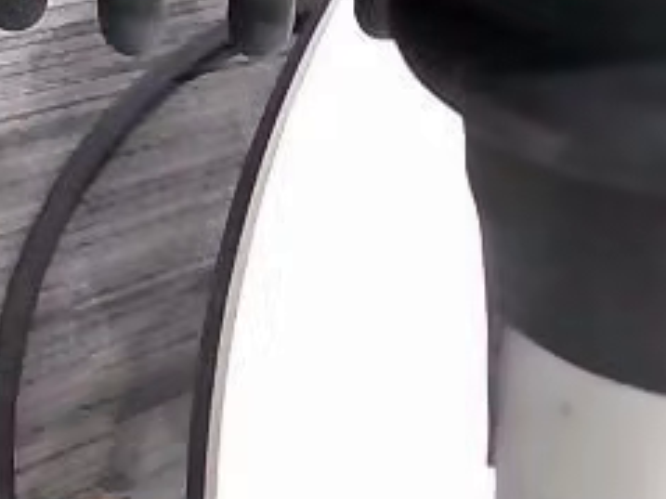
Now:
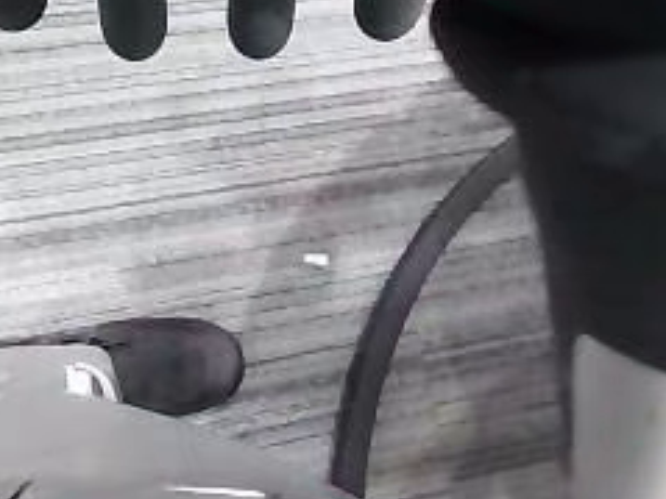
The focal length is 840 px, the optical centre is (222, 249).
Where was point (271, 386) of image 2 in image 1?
out of view
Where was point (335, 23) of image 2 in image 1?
out of view
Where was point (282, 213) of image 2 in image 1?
out of view
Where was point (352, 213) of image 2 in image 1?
out of view
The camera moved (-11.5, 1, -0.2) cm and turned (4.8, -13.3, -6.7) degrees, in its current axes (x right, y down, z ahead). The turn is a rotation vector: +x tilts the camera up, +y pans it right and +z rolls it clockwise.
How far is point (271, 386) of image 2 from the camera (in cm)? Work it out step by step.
In image 1: out of view, so can't triangulate
Depth ≈ 56.6 cm
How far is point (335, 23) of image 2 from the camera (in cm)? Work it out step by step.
In image 1: out of view, so can't triangulate
Depth ≈ 62.5 cm
